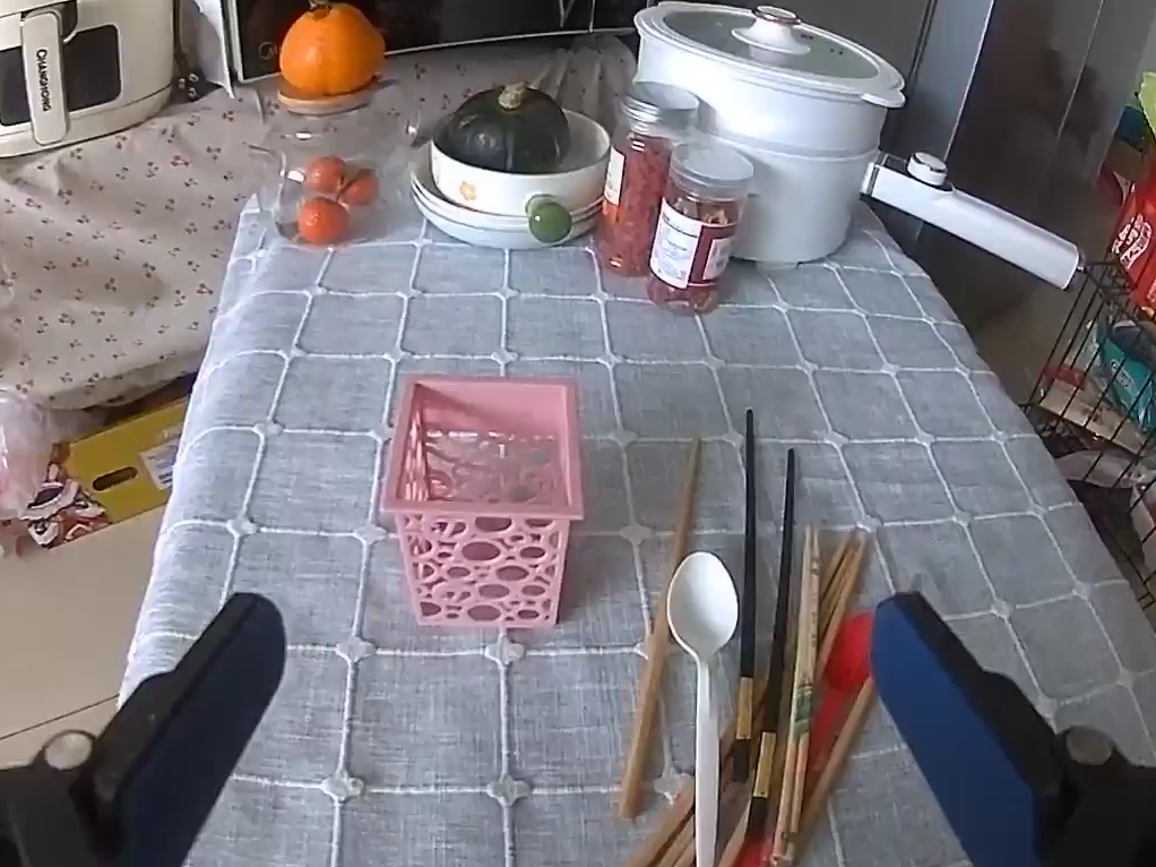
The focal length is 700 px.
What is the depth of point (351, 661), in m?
0.300
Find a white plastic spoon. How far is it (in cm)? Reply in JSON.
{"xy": [705, 654], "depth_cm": 31.8}
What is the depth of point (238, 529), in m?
0.344
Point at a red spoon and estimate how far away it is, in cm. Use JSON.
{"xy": [830, 688], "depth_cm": 30.4}
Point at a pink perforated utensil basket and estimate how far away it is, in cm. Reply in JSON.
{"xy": [484, 514], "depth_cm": 25.4}
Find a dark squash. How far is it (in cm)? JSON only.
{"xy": [515, 155], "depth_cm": 51.7}
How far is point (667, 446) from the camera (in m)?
0.421
